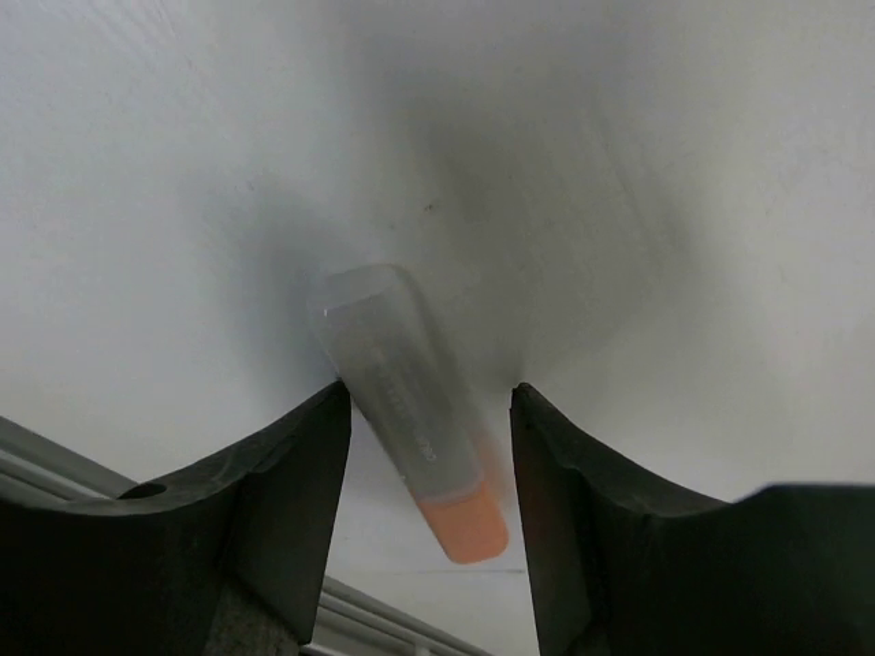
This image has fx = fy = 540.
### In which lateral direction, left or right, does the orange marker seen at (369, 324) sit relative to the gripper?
left

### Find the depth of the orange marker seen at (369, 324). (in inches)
5.1 in

